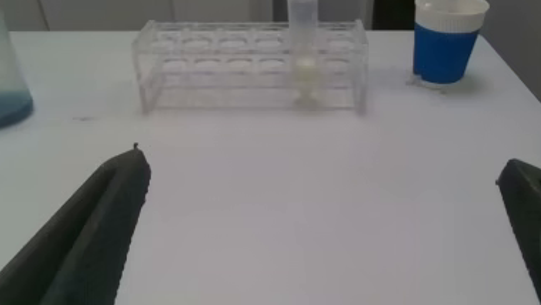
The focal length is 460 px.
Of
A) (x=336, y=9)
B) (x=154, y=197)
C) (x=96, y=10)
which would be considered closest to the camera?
(x=154, y=197)

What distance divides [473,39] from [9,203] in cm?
48.7

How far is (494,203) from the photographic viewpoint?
36.9 centimetres

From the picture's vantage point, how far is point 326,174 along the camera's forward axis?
0.41 metres

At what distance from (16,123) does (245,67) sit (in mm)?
249

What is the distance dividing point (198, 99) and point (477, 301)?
347mm

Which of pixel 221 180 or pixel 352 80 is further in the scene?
pixel 352 80

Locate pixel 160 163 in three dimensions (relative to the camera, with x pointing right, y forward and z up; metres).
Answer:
(-0.101, 0.430, -0.010)

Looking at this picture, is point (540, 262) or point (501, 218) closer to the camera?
point (540, 262)

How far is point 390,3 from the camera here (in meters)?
2.72

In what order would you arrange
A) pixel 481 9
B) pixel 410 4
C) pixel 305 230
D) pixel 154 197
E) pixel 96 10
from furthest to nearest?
pixel 410 4 → pixel 96 10 → pixel 481 9 → pixel 154 197 → pixel 305 230

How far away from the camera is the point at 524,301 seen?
11.40 inches

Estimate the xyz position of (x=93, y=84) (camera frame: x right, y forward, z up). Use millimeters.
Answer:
(-213, 571, 80)

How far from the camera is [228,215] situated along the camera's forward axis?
36.8cm

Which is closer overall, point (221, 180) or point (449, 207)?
point (449, 207)

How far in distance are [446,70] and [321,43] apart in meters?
0.15

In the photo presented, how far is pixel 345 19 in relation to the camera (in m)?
1.28

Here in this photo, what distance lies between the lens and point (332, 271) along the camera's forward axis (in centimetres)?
31.7

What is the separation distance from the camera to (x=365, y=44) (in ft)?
1.58

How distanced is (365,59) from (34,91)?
382mm

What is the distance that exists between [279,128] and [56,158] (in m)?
0.22

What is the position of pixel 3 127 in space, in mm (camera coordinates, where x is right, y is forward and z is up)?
(-278, 492, 25)

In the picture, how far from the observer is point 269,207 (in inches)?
14.71
